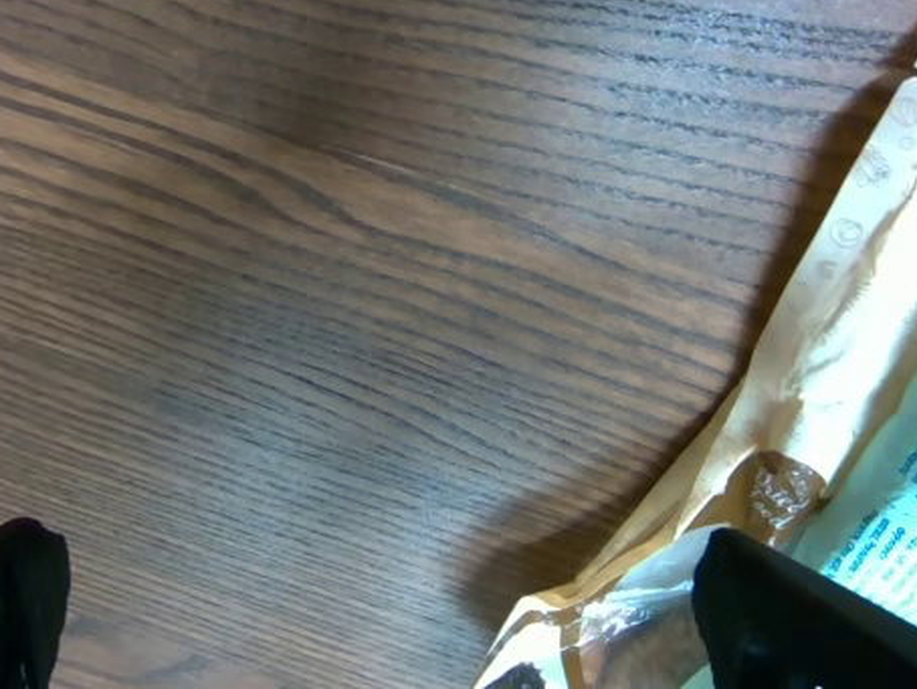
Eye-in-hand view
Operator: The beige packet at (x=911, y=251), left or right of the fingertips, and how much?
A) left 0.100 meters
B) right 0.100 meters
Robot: B
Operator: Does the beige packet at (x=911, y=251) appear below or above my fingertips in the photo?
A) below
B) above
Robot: B
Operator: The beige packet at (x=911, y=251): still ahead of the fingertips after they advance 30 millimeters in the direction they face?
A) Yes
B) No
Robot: A
